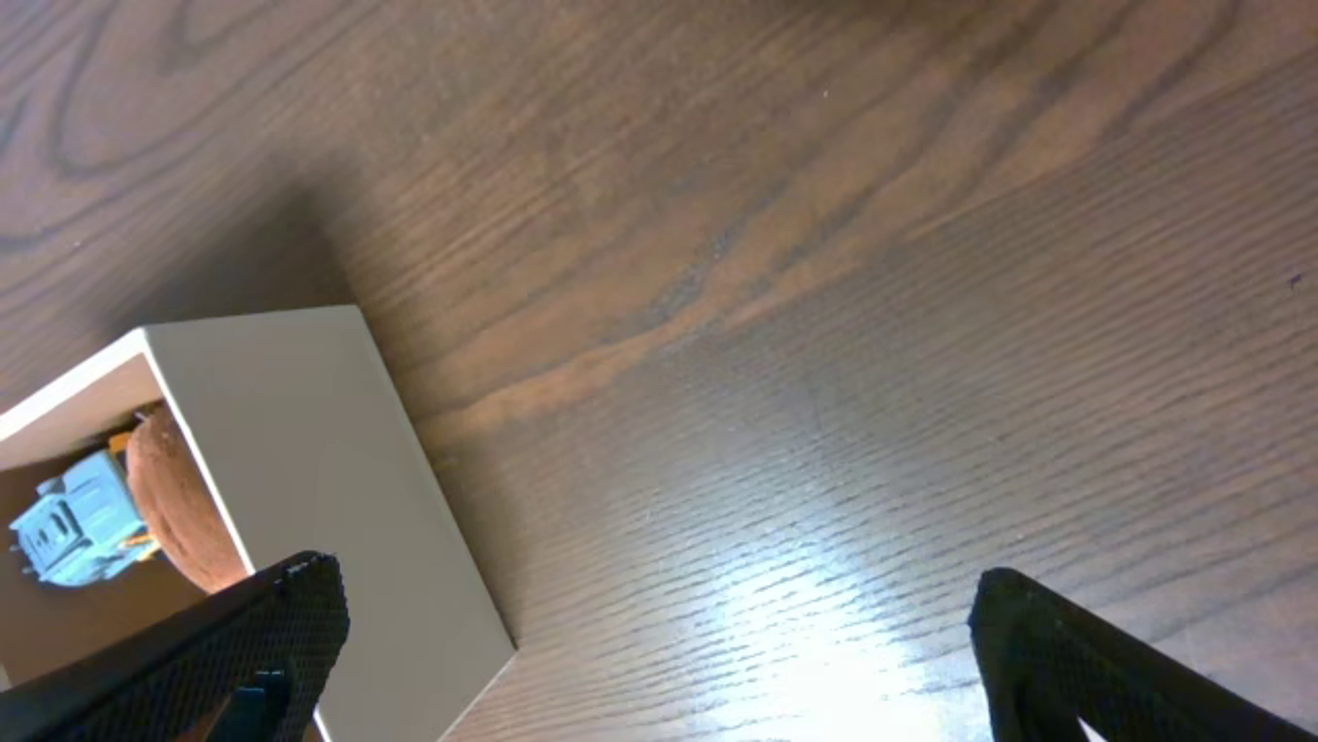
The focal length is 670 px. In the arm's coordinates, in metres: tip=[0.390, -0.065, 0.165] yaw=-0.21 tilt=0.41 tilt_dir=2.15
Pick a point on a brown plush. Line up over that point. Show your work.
Brown plush: pixel (171, 495)
Where the gripper would land: (790, 396)
Error right in the picture ≈ -0.215 m
Error up in the picture ≈ -0.033 m
Picture right, in the arm's axes = (cos(yaw), sin(yaw)) = (cos(-0.21), sin(-0.21)) = (0.978, -0.208)
Picture up, in the arm's axes = (-sin(yaw), cos(yaw)) = (0.208, 0.978)
Move = error right × picture right + error up × picture up = -0.215 × (0.978, -0.208) + (-0.033) × (0.208, 0.978) = (-0.217, 0.012) m
Target = tip + move = (0.390, -0.065) + (-0.217, 0.012) = (0.173, -0.053) m
Distance to move = √((-0.217)² + 0.012²) = 0.217 m
Lined up before the move (within 0.02 m)? 0.217 ≥ 0.02, so no
